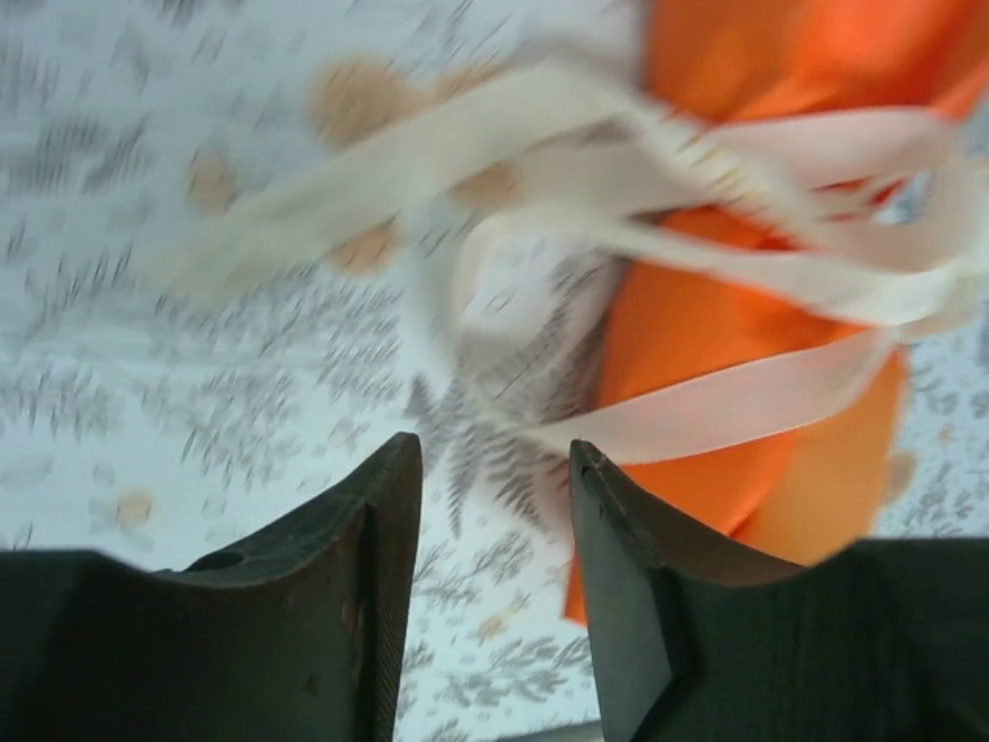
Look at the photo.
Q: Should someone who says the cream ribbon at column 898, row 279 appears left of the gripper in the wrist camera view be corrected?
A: yes
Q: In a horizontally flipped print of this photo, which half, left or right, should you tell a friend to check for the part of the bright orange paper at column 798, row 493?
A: left
